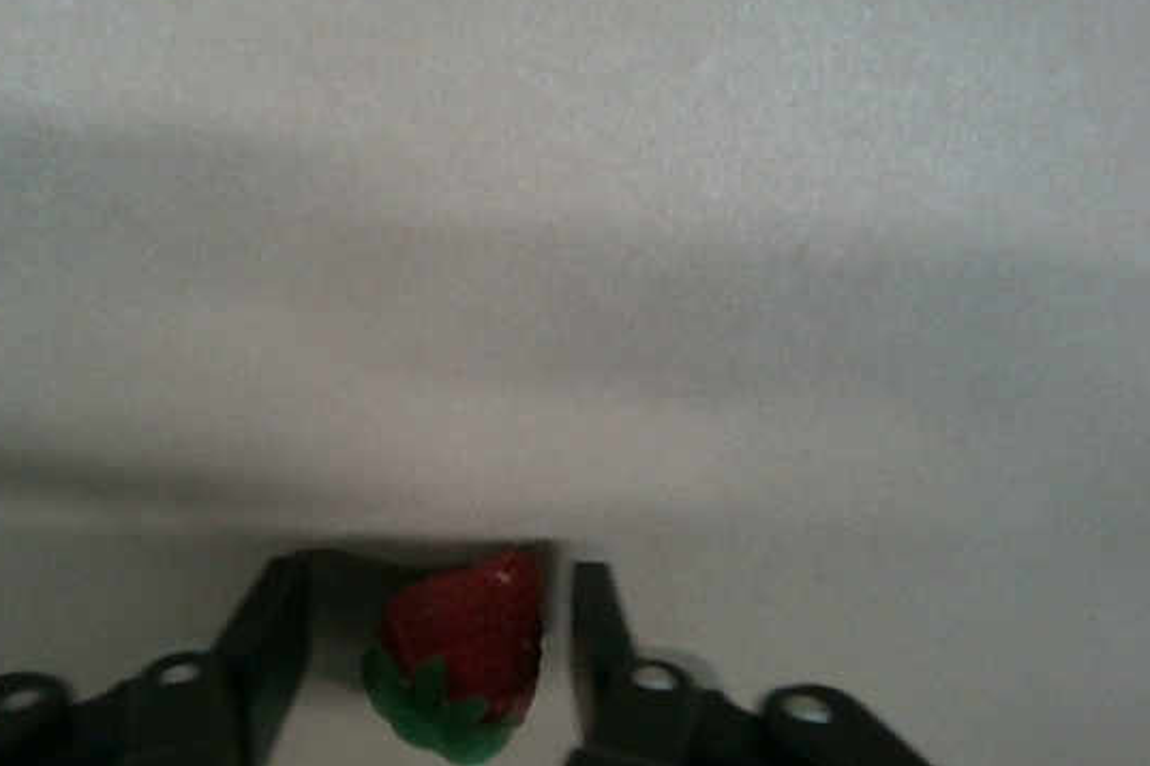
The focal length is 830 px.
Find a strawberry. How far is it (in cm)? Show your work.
Position in the image: (452, 666)
Opposite edges: (416, 745), (508, 550)
Span in the image = sqrt((508 - 416)**2 + (745 - 550)**2) = 216 px
True span ~ 3.6 cm
Depth = focal length * true span / span in the image = 830 * 3.6 / 216 = 13.8 cm
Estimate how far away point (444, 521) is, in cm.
15.3
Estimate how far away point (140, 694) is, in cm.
11.0
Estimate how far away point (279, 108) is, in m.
0.136
